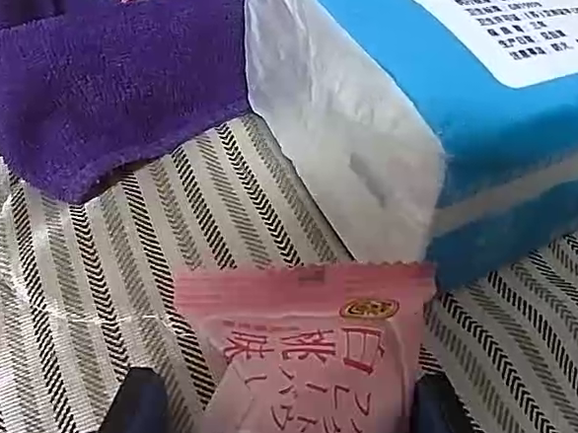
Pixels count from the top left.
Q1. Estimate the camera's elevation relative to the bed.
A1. 12.1 cm

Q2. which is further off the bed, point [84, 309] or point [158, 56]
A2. point [158, 56]

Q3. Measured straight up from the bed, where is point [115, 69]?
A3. 2.8 cm

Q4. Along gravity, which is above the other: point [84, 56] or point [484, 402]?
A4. point [84, 56]

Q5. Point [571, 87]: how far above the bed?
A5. 5.6 cm

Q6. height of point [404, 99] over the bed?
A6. 5.4 cm

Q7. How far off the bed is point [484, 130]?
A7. 5.4 cm

